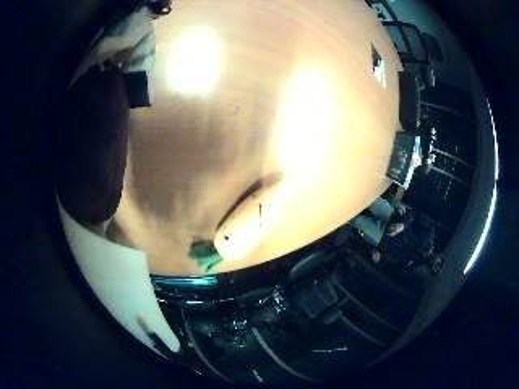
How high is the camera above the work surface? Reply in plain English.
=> It's 16.3cm up.
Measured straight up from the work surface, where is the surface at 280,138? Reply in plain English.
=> Its height is 0.0cm.
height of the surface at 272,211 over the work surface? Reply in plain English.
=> It's 5.6cm up.
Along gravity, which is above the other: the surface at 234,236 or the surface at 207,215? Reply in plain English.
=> It's the surface at 234,236.
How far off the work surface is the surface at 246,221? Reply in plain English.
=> It's 4.9cm up.
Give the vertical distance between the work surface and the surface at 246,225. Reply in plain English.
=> It's 5.1cm up.
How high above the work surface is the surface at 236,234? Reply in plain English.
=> Its height is 5.0cm.
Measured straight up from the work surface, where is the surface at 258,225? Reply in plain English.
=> It's 5.7cm up.
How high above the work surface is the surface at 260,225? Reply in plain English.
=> It's 5.7cm up.
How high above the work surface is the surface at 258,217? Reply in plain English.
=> It's 5.4cm up.
